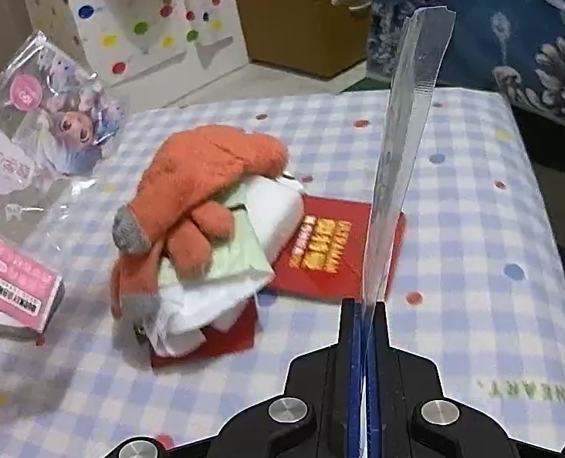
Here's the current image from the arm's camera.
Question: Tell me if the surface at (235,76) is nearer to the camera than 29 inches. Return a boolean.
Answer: False

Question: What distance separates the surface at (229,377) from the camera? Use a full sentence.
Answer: Along the camera's viewing axis, the surface at (229,377) is 10.6 inches out.

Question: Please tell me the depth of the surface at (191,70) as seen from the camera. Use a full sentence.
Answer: By my estimate, the surface at (191,70) is 65.8 inches from the camera.

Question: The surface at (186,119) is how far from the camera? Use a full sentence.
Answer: The distance from the camera to the surface at (186,119) is 21.6 inches.

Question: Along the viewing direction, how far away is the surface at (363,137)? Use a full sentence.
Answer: The distance from the camera to the surface at (363,137) is 17.2 inches.

